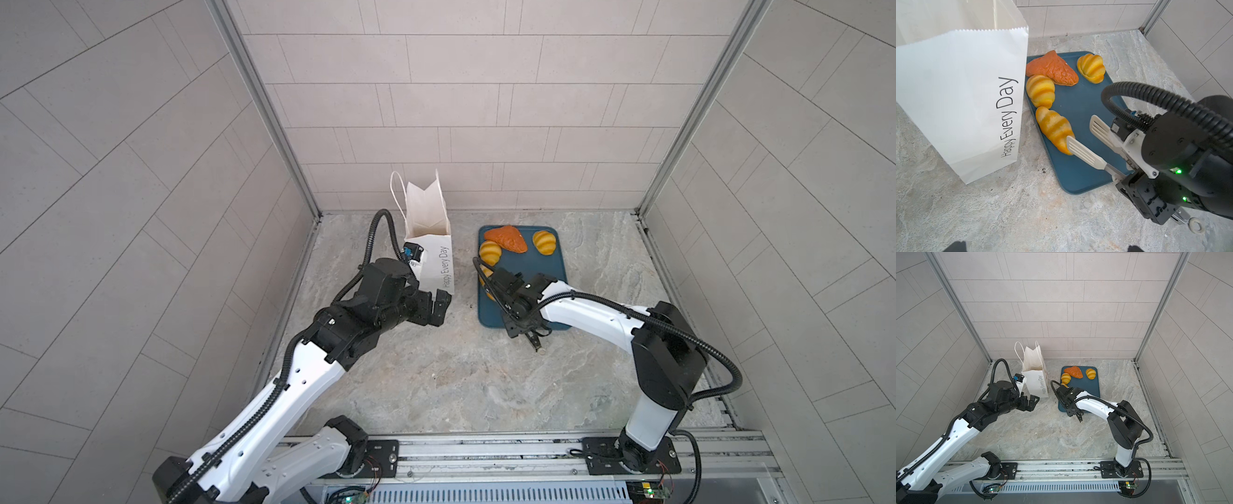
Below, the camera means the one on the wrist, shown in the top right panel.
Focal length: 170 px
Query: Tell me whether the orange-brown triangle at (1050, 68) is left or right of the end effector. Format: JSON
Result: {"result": "right"}
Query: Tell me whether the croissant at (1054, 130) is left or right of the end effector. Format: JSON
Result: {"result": "right"}
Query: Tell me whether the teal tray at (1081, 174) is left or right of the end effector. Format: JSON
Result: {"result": "right"}
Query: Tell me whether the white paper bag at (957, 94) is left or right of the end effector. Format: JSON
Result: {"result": "left"}
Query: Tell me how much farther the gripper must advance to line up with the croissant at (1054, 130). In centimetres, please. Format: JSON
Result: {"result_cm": 29.8}
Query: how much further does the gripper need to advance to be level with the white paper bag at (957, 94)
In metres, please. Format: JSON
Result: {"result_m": 0.101}
